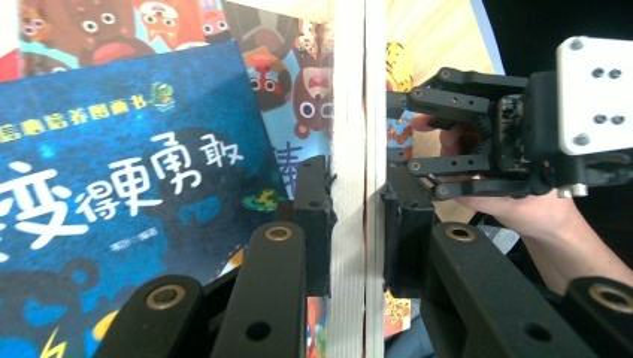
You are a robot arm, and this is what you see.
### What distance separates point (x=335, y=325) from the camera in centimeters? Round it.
The camera is 9 centimetres from point (x=335, y=325).

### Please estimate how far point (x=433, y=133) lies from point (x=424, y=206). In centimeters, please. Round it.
Roughly 26 centimetres in a straight line.

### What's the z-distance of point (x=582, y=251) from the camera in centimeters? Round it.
26 centimetres or so.

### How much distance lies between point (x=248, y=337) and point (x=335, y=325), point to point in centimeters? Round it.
About 5 centimetres apart.

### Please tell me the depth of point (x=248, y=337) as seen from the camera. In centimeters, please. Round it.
Roughly 5 centimetres.

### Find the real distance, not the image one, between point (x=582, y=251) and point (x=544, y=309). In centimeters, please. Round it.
About 28 centimetres, straight-line.

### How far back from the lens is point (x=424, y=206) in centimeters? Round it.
Looks like 8 centimetres.

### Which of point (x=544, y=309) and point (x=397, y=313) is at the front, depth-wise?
Pretty sure it's point (x=544, y=309).

